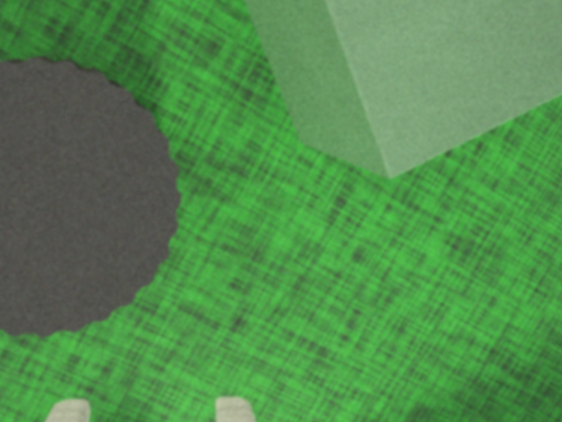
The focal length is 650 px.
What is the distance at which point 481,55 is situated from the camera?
12.3 centimetres

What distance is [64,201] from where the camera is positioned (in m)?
0.125

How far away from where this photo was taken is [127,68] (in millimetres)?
153

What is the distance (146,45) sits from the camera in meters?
0.153

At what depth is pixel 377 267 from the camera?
18.6cm

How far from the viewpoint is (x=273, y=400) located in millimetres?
186

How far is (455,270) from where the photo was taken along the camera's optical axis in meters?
0.194

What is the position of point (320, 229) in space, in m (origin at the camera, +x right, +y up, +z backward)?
(0.010, -0.005, -0.178)

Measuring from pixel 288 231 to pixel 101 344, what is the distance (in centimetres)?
5.7

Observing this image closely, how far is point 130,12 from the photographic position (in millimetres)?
150

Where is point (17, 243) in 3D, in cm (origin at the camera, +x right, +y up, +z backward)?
(-5.2, -0.6, -12.4)

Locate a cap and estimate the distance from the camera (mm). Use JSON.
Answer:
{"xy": [33, 196], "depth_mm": 123}
